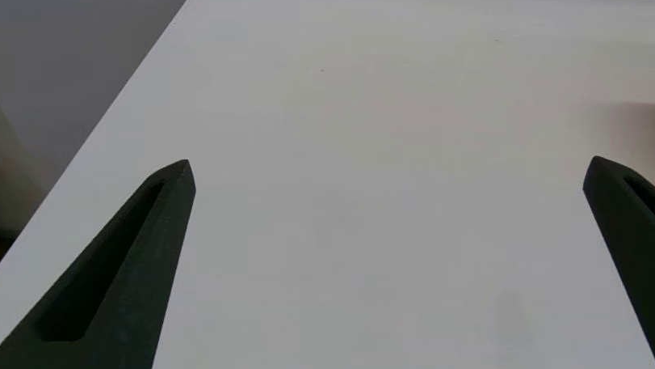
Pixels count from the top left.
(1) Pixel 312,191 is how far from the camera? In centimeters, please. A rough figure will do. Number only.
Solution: 40
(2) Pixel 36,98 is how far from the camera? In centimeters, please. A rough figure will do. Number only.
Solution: 88
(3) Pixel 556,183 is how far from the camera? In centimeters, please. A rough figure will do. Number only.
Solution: 40
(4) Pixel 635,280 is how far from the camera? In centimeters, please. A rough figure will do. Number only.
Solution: 10
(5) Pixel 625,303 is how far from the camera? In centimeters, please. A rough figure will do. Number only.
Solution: 32
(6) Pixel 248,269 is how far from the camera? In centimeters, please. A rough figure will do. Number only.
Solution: 34
